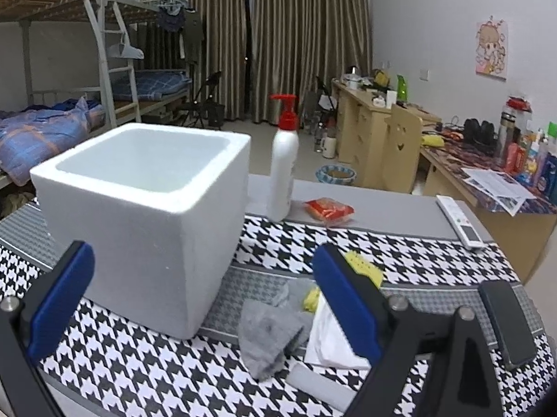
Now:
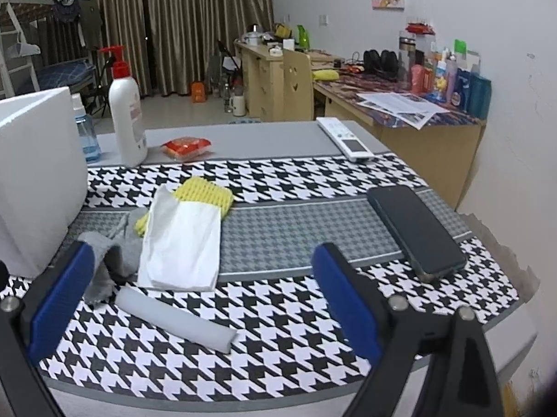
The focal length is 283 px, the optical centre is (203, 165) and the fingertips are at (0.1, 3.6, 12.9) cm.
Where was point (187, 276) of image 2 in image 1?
[353, 357]
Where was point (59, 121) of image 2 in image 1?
[239, 175]
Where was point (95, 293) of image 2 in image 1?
[269, 368]
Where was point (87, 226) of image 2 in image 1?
[242, 287]
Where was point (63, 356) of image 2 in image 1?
out of view
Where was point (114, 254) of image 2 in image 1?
[298, 334]
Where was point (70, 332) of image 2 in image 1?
[233, 404]
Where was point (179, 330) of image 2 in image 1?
[342, 405]
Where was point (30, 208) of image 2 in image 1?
[205, 273]
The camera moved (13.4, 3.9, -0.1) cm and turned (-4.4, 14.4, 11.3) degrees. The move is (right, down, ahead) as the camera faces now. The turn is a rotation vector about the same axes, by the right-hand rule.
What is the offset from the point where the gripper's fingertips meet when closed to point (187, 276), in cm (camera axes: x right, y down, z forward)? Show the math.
In image 1: (353, 357)
Lens distortion: too large to triangulate
Estimated depth ≈ 24.4 cm
Right of the camera ≈ -1.4 cm
Down from the camera ≈ 10.2 cm
Offset = (right, down, depth) - fingertips = (-1.4, 10.2, 24.4) - (0.1, 3.6, 12.9) = (-1.5, 6.6, 11.5) cm
Would the fingertips close on that exact spot? no
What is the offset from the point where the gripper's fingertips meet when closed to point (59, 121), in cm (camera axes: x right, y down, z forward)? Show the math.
In image 1: (239, 175)
Lens distortion: too large to triangulate
Estimated depth ≈ 30.3 cm
Right of the camera ≈ -17.1 cm
Down from the camera ≈ -5.3 cm
Offset = (right, down, depth) - fingertips = (-17.1, -5.3, 30.3) - (0.1, 3.6, 12.9) = (-17.2, -8.9, 17.4) cm
Would the fingertips close on that exact spot? no
